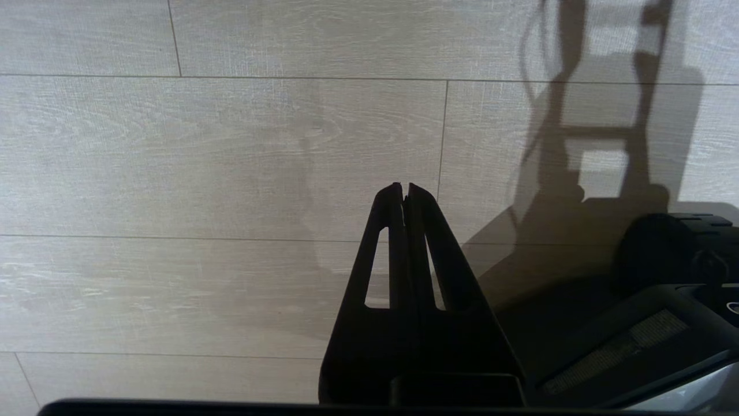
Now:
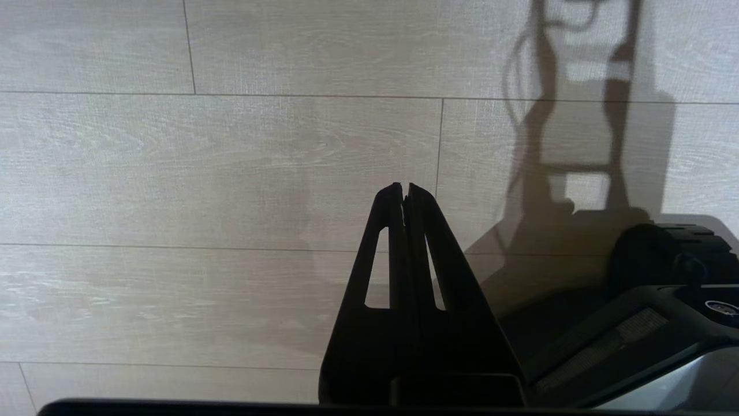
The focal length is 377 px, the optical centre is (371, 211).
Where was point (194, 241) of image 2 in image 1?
[187, 232]
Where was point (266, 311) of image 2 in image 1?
[263, 302]
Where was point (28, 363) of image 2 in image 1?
[24, 353]
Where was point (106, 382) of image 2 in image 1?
[104, 371]
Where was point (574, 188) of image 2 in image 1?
[585, 176]
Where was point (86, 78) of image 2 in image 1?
[62, 59]
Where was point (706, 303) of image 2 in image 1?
[728, 305]
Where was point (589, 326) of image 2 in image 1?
[600, 326]
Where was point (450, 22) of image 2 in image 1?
out of view
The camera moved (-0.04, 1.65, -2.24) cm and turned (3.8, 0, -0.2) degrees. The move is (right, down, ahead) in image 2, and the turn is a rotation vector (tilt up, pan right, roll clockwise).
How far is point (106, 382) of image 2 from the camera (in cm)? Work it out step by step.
Match in image 1: (104, 371)
Lens distortion: small
Corrected for the turn = (104, 371) rotated by (-3.8, 0, 0.2) degrees = (95, 400)
Parallax in y = 400 − 382 = 18 px
Pixels from centre = 400 − 211 = 189 px
Depth = (focal length × move down − pixels from centre × move ahead) ÷ parallax = (377 × 1.65 − 189 × (-2.24)) ÷ 18 = (622.05 − (-423.36)) ÷ 18 = 1045.41 ÷ 18 = 58.1 cm
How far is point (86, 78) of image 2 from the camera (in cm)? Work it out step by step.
Match in image 1: (62, 59)
Lens distortion: small
Corrected for the turn = (62, 59) rotated by (-3.8, 0, 0.2) degrees = (70, 86)
Parallax in x = 70 − 86 = -16 px
Pixels from centre = 70 − 371 = -301 px
Depth = (focal length × move right − pixels from centre × move ahead) ÷ parallax = (377 × (-0.04) − (-301) × (-2.24)) ÷ (-16) = (-15.08 − 674.24) ÷ (-16) = -689.32 ÷ (-16) = 43.1 cm
